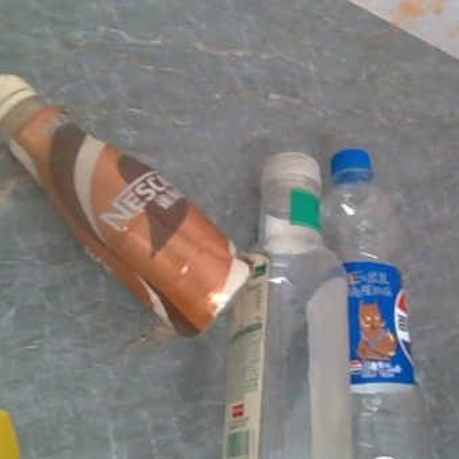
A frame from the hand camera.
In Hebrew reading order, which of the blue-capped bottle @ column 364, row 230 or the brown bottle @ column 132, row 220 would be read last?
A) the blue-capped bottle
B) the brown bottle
B
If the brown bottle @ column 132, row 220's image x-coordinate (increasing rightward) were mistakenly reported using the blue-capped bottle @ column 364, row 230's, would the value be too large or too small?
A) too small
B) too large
B
